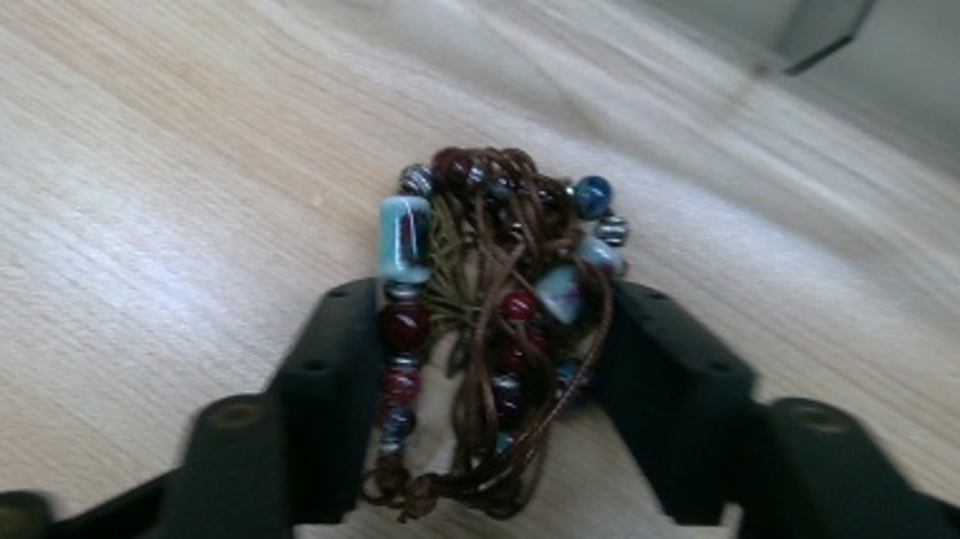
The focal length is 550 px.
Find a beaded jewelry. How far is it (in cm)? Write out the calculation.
Pixel: (500, 273)
Endpoints: (486, 512), (509, 150)
Apparent span = √((509 - 486)² + (512 - 150)²) = 363 px
True span ≈ 6.0 cm
Distance from the camera = focal length · true span / apparent span = 550 · 6.0 / 363 = 9.1 cm
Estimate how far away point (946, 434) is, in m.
0.110
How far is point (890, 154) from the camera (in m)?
0.109
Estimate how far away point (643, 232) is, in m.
0.110
